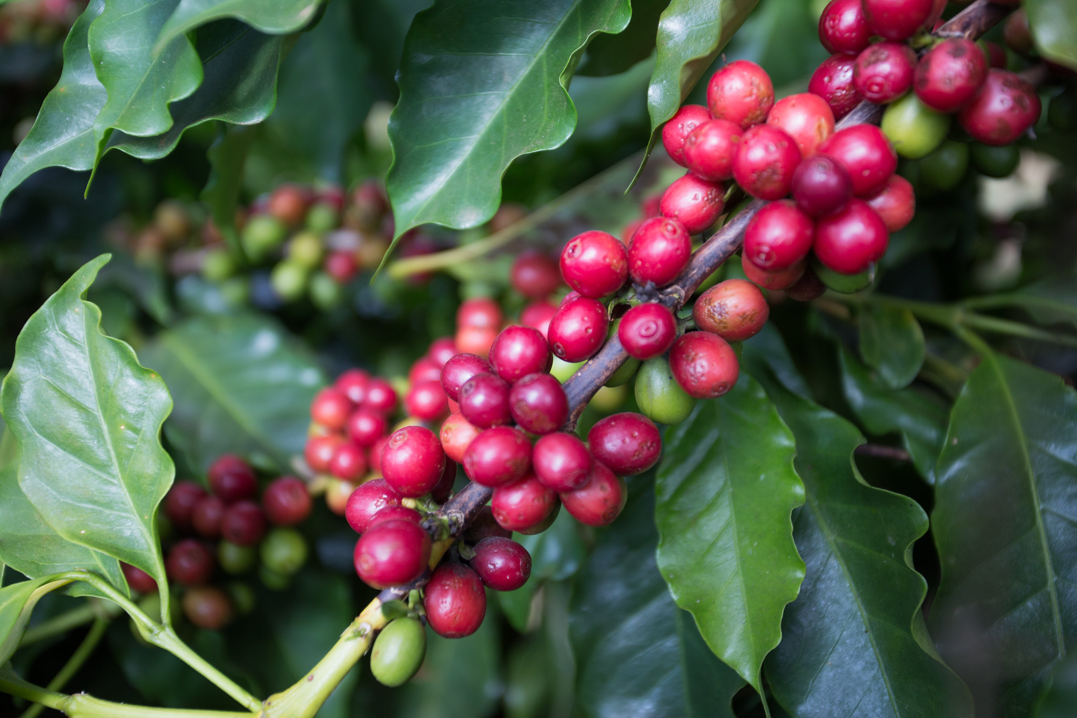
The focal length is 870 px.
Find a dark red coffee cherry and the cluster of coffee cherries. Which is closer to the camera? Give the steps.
Dark red coffee cherry: pixel (703, 364), depth ≈ 16.9 cm
Cluster of coffee cherries: pixel (229, 538), depth ≈ 26.6 cm
Depths: 16.9 < 26.6
Closer: dark red coffee cherry
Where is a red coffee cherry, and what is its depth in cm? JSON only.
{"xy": [1001, 109], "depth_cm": 17.5}
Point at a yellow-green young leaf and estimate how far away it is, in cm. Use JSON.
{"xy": [730, 523], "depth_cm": 21.7}
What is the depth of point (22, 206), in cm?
38.3
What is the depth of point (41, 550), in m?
0.218
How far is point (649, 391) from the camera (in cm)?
17.9
